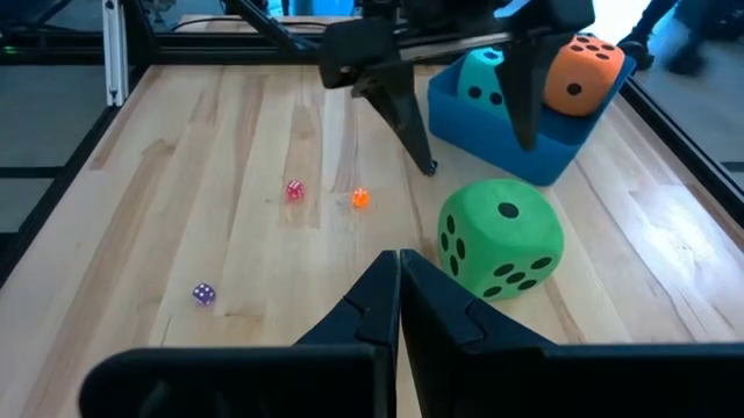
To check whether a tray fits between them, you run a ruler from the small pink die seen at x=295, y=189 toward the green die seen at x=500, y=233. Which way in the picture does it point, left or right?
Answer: right
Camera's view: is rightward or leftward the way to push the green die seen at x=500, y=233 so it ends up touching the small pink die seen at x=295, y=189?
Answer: leftward
